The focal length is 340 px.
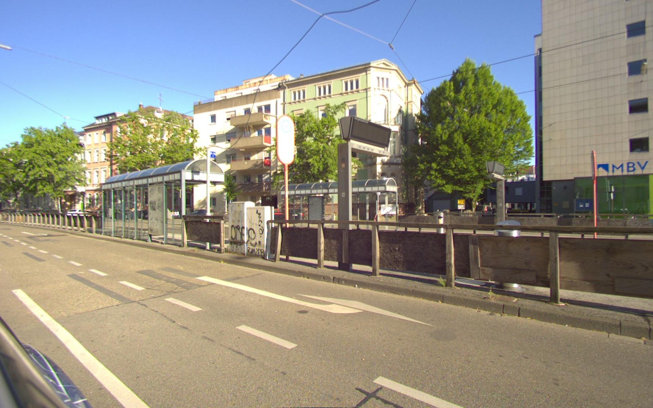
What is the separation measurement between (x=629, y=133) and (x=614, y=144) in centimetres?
133

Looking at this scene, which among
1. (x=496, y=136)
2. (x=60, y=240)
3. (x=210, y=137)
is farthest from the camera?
(x=210, y=137)

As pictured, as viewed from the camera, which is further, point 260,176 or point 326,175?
point 260,176

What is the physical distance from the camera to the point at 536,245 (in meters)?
4.77

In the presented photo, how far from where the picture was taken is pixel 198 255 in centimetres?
969

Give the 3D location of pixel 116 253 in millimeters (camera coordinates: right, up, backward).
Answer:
(-6829, -1628, -11295)

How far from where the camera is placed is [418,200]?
1599 inches

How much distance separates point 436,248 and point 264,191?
1407 inches

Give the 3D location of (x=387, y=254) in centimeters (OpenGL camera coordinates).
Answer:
(123, -93, -631)

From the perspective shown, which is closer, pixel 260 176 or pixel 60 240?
pixel 60 240

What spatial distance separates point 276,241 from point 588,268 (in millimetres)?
6070

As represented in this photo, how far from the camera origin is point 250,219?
9.11m

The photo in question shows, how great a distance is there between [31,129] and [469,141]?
205 feet

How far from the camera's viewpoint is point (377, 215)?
66.1 feet

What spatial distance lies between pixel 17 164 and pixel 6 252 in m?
68.3

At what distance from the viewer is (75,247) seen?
1331 cm

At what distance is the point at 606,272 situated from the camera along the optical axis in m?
4.26

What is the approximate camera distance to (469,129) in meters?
28.5

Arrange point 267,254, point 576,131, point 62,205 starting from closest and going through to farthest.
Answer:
1. point 267,254
2. point 576,131
3. point 62,205

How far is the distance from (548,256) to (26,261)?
42.2ft

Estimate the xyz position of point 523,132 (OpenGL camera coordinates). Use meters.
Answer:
(18.37, 6.18, -30.79)

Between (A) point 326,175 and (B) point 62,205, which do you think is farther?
(B) point 62,205

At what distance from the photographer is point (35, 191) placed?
64151 mm
